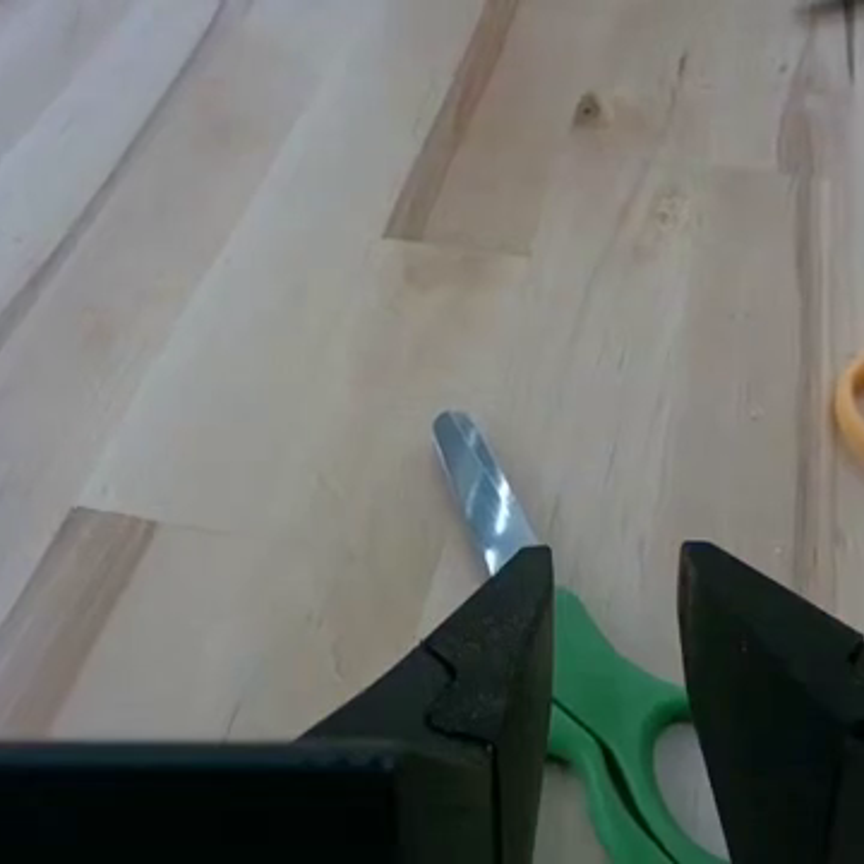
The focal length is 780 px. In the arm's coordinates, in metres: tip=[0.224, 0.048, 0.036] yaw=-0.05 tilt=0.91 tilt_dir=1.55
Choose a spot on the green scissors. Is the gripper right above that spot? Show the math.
Green scissors: pixel (586, 697)
Going straight down, the gripper lands at: (606, 673)
Error right in the picture ≈ -0.005 m
Error up in the picture ≈ -0.004 m
Picture right, in the arm's axes = (cos(yaw), sin(yaw)) = (cos(-0.05), sin(-0.05)) = (0.999, -0.050)
Picture up, in the arm's axes = (-sin(yaw), cos(yaw)) = (0.050, 0.999)
Move = error right × picture right + error up × picture up = -0.005 × (0.999, -0.050) + (-0.004) × (0.050, 0.999) = (-0.005, -0.004) m
Target = tip + move = (0.224, 0.048) + (-0.005, -0.004) = (0.219, 0.044) m
Length of the move = √((-0.005)² + (-0.004)²) = 0.006 m
Lined up (within 0.02 m)? 0.006 < 0.02, so yes
